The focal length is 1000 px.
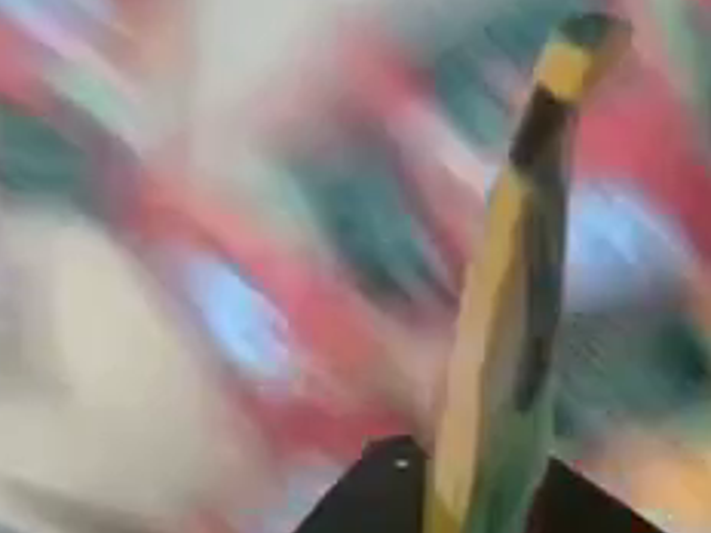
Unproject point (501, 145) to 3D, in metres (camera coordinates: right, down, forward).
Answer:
(0.030, -0.025, 0.209)

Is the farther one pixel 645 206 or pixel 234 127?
pixel 234 127

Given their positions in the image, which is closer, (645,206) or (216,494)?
(645,206)

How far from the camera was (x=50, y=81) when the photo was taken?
0.875 feet

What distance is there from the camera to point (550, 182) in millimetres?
75

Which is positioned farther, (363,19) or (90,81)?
(90,81)

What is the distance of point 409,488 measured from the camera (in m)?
0.088

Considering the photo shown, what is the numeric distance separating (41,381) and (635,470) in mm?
170

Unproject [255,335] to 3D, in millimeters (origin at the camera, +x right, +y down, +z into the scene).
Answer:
(-25, 17, 248)

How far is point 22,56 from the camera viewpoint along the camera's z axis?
270mm

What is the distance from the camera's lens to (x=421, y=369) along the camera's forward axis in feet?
0.745

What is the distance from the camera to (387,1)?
21.7 centimetres

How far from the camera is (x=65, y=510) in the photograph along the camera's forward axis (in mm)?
290

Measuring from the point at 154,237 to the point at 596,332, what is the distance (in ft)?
0.383

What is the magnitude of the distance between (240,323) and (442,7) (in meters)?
0.092

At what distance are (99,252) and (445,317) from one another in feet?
0.333

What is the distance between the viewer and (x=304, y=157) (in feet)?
0.764

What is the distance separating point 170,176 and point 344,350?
6.4 centimetres

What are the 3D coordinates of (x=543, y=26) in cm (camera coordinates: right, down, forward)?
(3.8, -4.8, 20.1)

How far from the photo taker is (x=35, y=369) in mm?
287

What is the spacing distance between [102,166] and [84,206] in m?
0.013
